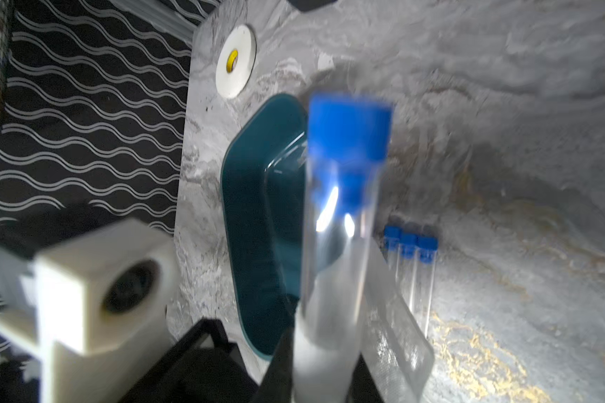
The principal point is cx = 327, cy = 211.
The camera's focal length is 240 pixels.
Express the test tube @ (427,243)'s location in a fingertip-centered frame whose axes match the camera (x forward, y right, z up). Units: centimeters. (10.2, 8.8, 2.3)
